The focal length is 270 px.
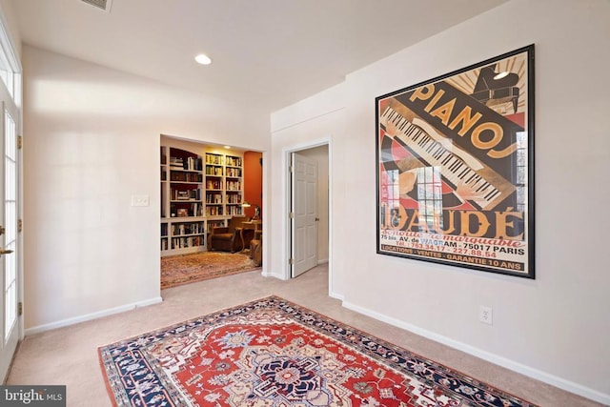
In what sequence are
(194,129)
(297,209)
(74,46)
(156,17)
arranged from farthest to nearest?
(297,209) > (194,129) > (74,46) > (156,17)

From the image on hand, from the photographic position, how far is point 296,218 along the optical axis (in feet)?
14.2

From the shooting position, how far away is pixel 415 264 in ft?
8.13

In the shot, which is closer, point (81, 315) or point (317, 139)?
point (81, 315)

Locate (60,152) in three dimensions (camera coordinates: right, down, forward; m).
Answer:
(-2.36, -0.49, 2.62)

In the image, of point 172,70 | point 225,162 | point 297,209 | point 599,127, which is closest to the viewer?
point 599,127

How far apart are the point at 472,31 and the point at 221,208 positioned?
616cm

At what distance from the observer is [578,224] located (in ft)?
5.55

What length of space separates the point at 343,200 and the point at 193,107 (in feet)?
7.47

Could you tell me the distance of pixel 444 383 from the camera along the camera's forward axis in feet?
5.77

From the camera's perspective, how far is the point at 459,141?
215cm

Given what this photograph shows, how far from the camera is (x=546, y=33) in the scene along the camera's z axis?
1788mm

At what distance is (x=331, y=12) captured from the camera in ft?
6.72

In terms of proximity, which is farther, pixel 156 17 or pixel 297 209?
pixel 297 209

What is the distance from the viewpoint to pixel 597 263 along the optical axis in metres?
1.63

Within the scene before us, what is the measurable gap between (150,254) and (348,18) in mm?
3168

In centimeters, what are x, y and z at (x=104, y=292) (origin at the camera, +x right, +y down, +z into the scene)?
(-212, 94, 287)

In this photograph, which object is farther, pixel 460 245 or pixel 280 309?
pixel 280 309

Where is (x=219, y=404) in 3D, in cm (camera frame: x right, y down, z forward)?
(-50, 118, 159)

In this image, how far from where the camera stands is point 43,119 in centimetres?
253

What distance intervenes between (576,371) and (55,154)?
14.6 feet

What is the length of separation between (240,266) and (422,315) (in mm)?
3349

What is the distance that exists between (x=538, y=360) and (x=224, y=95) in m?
4.13
